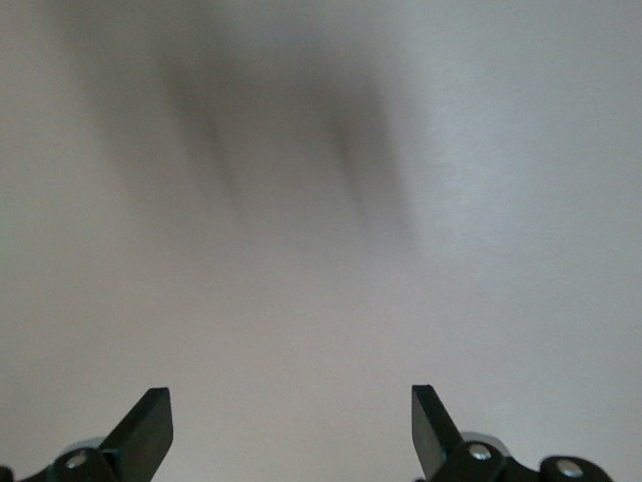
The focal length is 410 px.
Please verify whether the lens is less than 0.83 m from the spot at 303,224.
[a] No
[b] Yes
[b] Yes
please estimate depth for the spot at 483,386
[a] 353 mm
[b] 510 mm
[a] 353 mm
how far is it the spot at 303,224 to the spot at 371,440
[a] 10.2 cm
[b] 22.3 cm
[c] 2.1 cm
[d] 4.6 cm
[b] 22.3 cm
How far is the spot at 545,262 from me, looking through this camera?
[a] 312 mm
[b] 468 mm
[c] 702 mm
[a] 312 mm
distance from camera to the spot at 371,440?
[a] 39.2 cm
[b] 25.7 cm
[a] 39.2 cm
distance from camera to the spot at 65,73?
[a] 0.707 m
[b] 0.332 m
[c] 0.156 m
[b] 0.332 m
